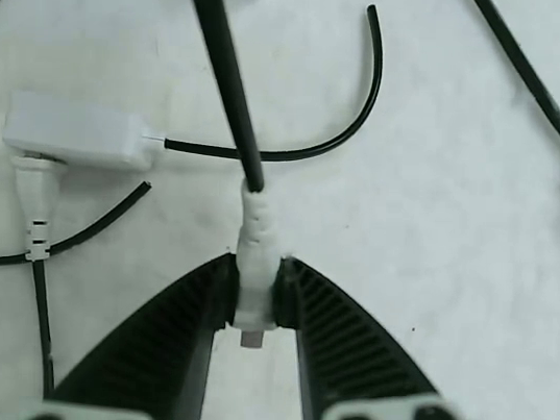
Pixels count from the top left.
Please report the distance between the lens and the white socket block located at (75,128).
[1] 16.5 centimetres
[2] 8.6 centimetres
1
hey which is further back, the white plug located at (256,243) or the white table located at (479,224)
[1] the white plug
[2] the white table
2
Distance from camera to the spot at (486,164): does it exceed 10 centimetres?
[1] No
[2] Yes
2
Which of the spot at (253,170) and the spot at (544,258) is at the front, depth-wise?
[1] the spot at (253,170)
[2] the spot at (544,258)
1
Say how far the white socket block located at (75,128) is from the white plug located at (256,243).
[1] 8.7 centimetres
[2] 4.7 centimetres
[3] 2.5 centimetres
[4] 16.3 centimetres
1
Out of the spot at (72,375) and the spot at (325,230), which is closer in?
[1] the spot at (325,230)
[2] the spot at (72,375)
2
